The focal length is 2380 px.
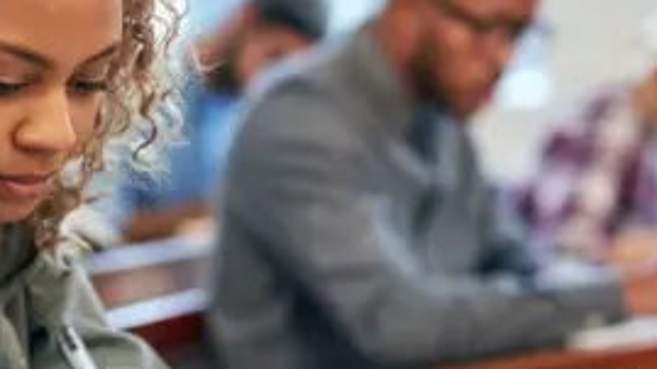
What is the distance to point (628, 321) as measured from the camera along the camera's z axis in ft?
10.9

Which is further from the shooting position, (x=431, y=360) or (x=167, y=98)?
(x=431, y=360)

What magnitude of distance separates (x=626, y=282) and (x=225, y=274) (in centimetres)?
55

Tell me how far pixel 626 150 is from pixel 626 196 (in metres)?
0.10

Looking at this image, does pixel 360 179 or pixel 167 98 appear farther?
pixel 360 179

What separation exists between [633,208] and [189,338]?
208 centimetres

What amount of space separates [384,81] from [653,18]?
151 inches

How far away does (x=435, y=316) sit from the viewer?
3.17m

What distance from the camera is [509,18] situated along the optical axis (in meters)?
3.55

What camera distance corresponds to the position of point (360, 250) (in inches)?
126

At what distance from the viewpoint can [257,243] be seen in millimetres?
3323

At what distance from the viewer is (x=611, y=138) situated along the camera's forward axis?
5.18m

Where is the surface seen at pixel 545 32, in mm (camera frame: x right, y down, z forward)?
(380, -265, 4205)

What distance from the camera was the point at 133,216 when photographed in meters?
5.27

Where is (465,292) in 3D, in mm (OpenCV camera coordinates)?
(183, 144, 3200)

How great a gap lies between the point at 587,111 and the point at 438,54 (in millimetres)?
1856

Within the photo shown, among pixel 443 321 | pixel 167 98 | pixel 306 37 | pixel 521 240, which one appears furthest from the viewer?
pixel 306 37

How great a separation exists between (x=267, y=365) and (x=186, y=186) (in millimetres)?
3212

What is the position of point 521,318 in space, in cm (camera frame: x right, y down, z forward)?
(26, 18, 319)

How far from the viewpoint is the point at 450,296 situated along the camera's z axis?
3.18m

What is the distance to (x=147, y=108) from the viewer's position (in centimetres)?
191

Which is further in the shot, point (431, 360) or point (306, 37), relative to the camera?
point (306, 37)

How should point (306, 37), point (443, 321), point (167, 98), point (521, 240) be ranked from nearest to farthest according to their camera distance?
point (167, 98), point (443, 321), point (521, 240), point (306, 37)
